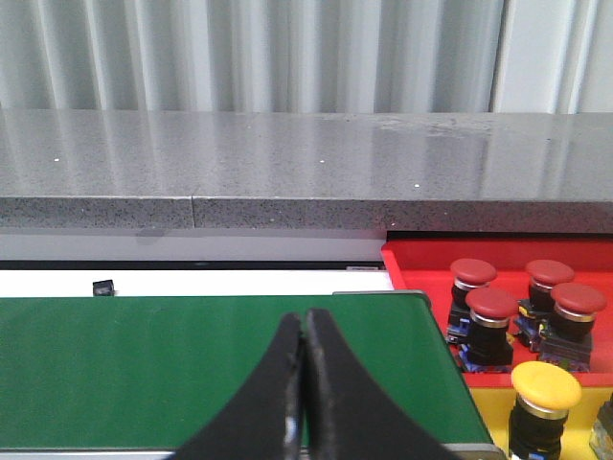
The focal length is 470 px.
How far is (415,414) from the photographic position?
0.26 metres

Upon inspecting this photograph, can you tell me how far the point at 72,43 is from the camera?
94.6 cm

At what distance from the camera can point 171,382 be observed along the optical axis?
0.29 metres

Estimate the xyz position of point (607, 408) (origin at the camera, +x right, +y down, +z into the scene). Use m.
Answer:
(0.195, 0.122, 0.304)

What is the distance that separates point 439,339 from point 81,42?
3.040 feet

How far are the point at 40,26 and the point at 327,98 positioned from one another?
57.8cm

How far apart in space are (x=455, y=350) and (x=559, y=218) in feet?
0.70

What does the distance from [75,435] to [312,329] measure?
21.2 centimetres

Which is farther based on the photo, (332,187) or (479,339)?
(332,187)

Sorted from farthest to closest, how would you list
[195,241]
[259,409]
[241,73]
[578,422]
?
[241,73], [195,241], [578,422], [259,409]

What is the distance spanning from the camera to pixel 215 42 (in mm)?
930

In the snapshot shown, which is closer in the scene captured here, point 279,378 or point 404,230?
point 279,378

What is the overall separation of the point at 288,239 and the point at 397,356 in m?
0.27

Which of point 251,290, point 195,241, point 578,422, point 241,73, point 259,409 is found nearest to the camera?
point 259,409

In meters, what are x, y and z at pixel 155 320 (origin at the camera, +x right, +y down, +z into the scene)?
(-0.109, 0.075, 0.348)

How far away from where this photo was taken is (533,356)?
0.41 m

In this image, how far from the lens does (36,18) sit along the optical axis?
3.049 feet

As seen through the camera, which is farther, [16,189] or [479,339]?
[16,189]

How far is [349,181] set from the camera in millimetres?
572

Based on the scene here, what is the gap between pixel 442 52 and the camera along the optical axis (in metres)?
0.93

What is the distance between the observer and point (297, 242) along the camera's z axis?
56.1 centimetres

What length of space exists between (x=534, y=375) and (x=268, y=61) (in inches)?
31.69

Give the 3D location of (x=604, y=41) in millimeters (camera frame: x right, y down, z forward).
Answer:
(571, -336, 900)
